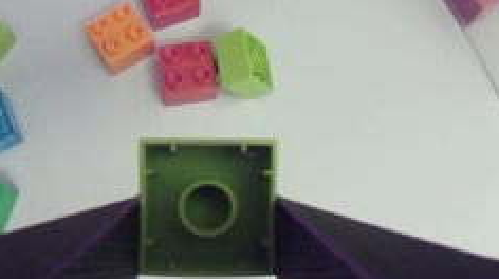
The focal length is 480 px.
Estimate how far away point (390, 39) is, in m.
0.316
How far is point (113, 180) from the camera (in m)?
0.270
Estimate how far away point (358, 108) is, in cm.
29.6
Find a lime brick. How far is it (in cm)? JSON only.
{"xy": [206, 178], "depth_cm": 10.3}
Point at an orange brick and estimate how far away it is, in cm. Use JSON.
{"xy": [117, 32], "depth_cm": 28.3}
